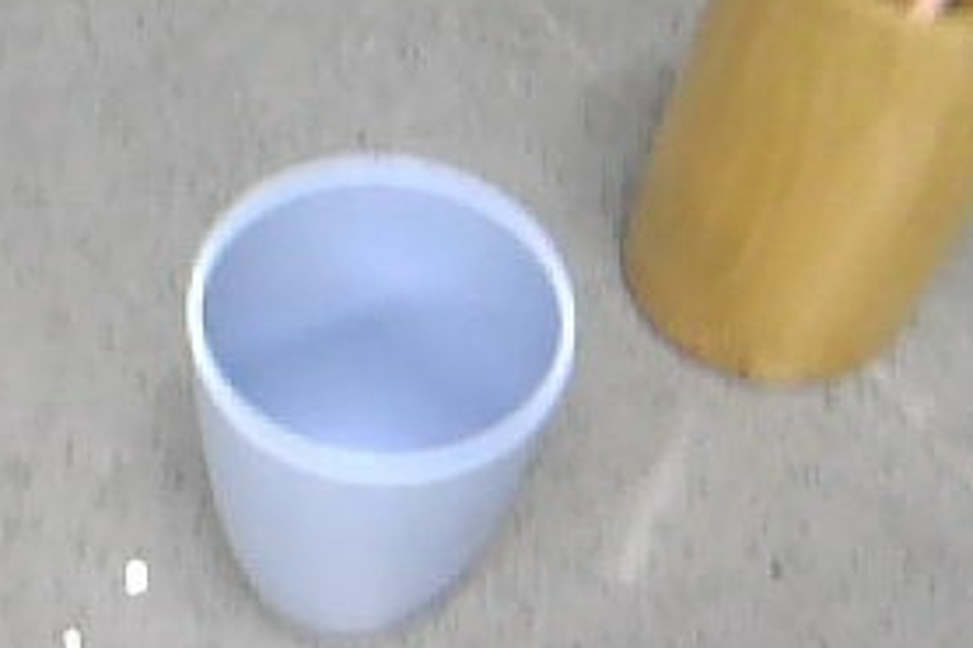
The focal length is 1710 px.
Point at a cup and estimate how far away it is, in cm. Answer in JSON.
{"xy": [376, 299], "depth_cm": 38.6}
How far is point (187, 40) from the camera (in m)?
0.516
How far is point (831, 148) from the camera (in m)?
0.387
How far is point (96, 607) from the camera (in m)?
0.427
